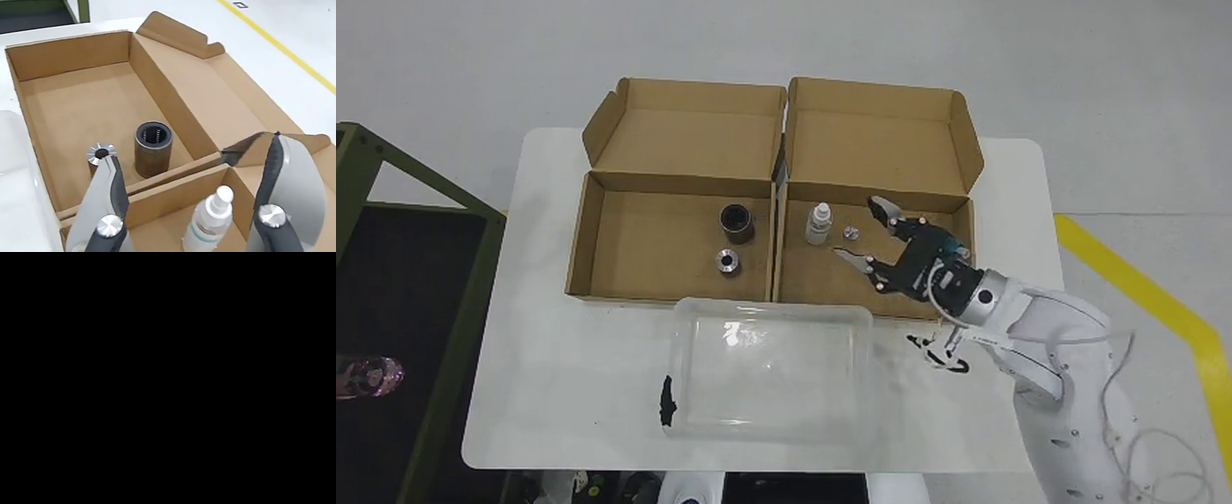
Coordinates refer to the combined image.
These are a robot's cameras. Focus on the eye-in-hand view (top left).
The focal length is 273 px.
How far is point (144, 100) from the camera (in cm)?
49.7
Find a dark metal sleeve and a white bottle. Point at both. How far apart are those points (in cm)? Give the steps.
Dark metal sleeve: at (153, 144), depth ≈ 35.3 cm
White bottle: at (204, 225), depth ≈ 27.5 cm
Gap across the image ≈ 10.7 cm
Depth gap = 35.3 - 27.5 = 7.8 cm
Total distance = √(gap across the image² + depth gap²) = √(10.7² + 7.8²) = 13.2 cm
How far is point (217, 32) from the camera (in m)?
1.977
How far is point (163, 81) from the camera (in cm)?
45.8
